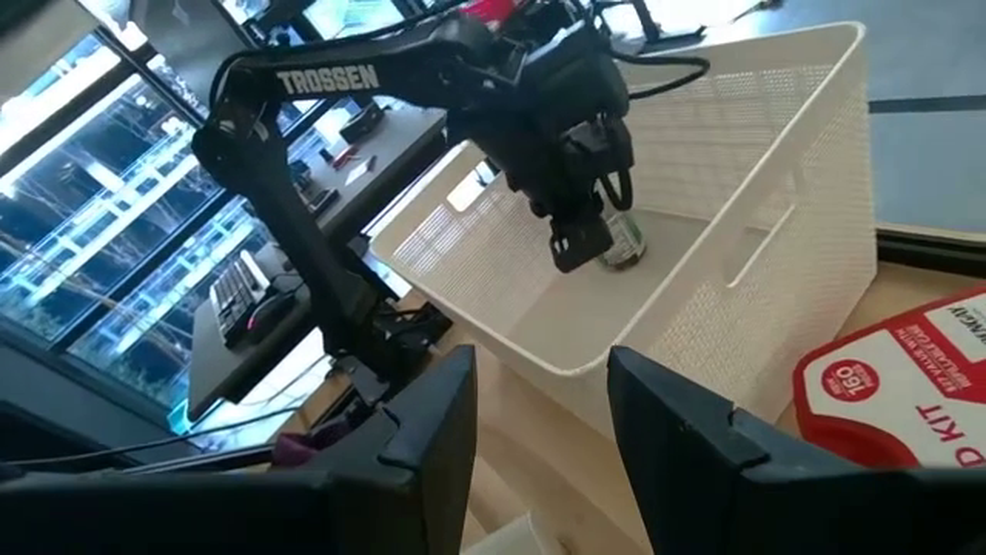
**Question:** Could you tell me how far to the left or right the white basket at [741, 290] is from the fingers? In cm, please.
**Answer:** 13.2 centimetres to the right, approximately.

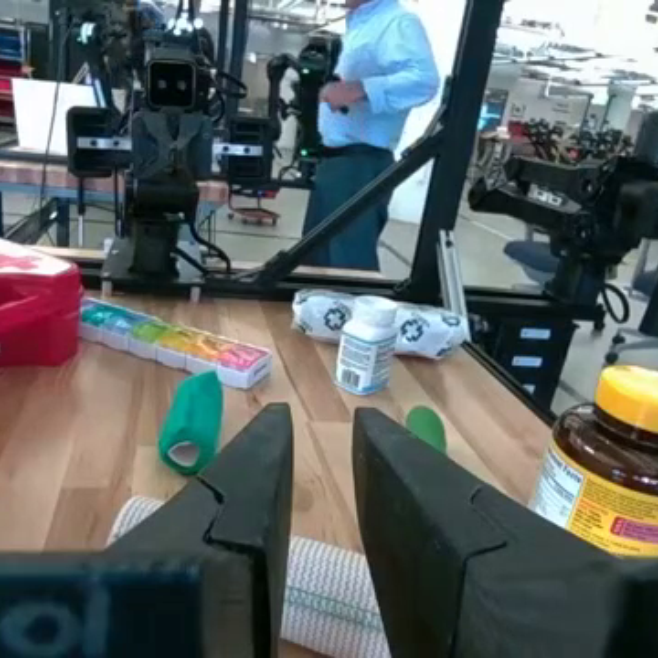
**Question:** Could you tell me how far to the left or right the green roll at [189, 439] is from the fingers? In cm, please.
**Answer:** 7.2 centimetres to the left, approximately.

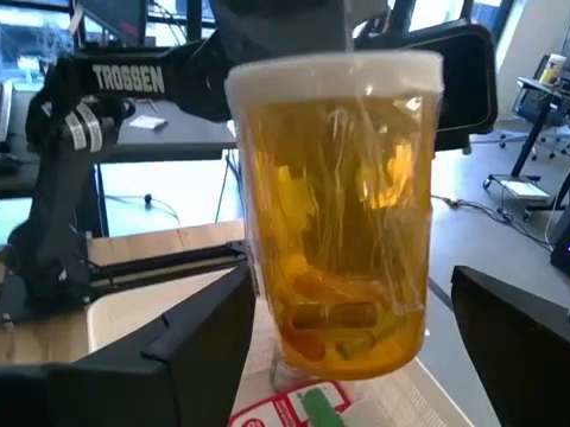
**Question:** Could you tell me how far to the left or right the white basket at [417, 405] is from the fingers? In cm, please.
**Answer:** 9.4 centimetres to the right, approximately.

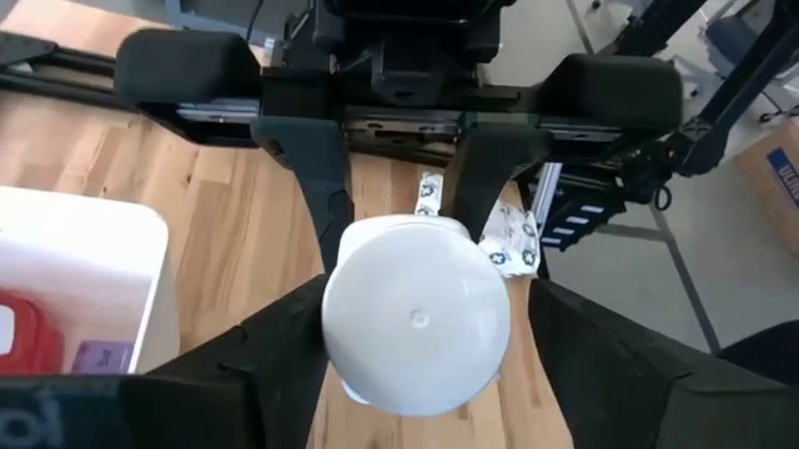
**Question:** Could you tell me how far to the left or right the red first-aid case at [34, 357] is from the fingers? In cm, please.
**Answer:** 30.0 centimetres to the left, approximately.

